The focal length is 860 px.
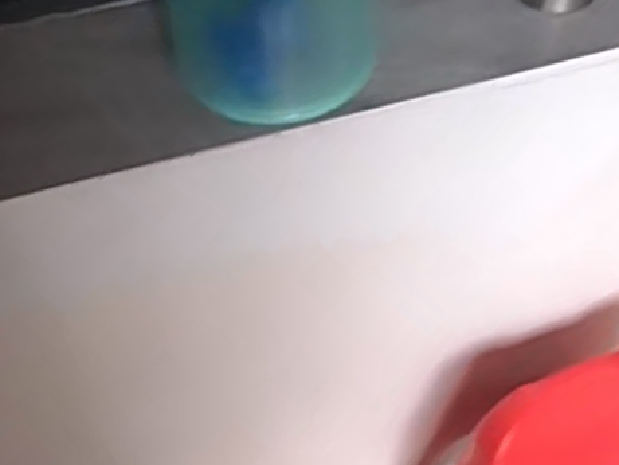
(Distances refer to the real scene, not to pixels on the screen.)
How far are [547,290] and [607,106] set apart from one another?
0.800ft

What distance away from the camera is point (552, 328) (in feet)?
3.277

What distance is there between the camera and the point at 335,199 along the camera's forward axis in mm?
661

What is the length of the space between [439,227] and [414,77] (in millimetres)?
229

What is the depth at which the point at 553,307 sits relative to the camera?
0.968 meters

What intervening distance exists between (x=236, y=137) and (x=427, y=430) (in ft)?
2.271

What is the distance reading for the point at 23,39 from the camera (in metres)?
0.600

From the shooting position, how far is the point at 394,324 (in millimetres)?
881

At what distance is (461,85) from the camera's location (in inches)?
23.33

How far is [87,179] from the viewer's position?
550 mm

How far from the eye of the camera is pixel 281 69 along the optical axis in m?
0.555

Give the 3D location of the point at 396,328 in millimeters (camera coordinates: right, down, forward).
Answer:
(93, 98, 889)

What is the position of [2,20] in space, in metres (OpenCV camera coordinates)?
(-0.211, -0.148, 0.610)

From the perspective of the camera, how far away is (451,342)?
0.950m

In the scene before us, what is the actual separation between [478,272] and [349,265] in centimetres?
17.1

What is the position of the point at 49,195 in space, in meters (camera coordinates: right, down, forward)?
(-0.159, -0.024, 0.549)
